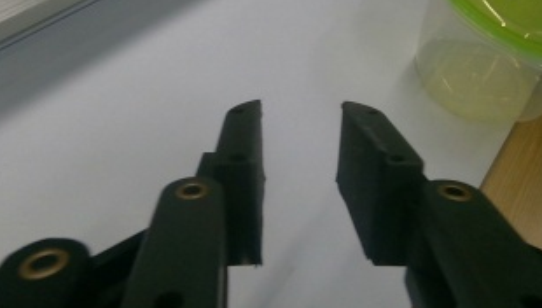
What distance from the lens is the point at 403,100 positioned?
0.695ft

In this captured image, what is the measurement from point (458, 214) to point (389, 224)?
1.8cm

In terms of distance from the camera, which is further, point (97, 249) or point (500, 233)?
point (97, 249)

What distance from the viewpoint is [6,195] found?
0.160 meters

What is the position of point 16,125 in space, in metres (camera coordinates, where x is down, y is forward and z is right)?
(-0.014, 0.180, -0.121)

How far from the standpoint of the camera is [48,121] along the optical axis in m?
0.183

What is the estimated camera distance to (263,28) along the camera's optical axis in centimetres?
23.5

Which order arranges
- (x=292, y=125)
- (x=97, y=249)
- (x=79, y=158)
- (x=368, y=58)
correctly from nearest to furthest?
(x=97, y=249)
(x=79, y=158)
(x=292, y=125)
(x=368, y=58)

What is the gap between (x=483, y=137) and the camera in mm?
202

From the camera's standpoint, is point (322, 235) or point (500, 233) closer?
point (500, 233)

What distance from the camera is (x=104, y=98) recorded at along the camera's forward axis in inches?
7.63

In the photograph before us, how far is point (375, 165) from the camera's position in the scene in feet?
0.268

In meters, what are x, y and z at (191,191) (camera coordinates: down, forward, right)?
(0.008, 0.078, -0.016)

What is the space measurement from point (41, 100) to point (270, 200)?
0.126 meters

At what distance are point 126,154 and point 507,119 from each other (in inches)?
7.93

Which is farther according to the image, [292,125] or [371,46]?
[371,46]

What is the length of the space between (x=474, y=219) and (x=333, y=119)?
0.138 metres

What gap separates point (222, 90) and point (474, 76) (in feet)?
0.434

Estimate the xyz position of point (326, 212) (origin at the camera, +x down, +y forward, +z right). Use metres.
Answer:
(0.026, 0.169, 0.025)

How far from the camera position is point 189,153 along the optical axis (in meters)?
0.180

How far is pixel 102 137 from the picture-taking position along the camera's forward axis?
0.593 feet

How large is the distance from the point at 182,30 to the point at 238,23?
0.115 feet

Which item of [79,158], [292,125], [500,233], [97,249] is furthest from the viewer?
[292,125]
